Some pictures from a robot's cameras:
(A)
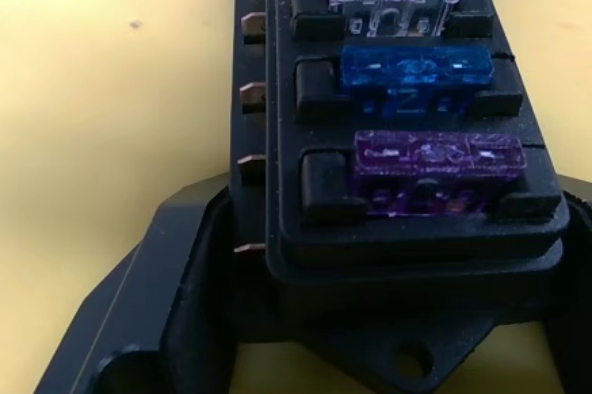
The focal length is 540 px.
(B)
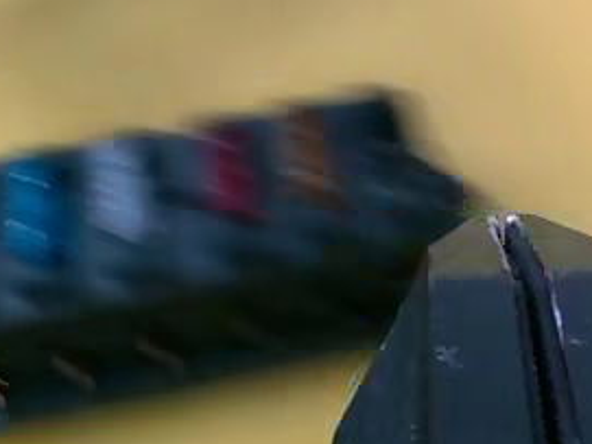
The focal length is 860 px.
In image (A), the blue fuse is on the right.
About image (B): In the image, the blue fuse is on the left.
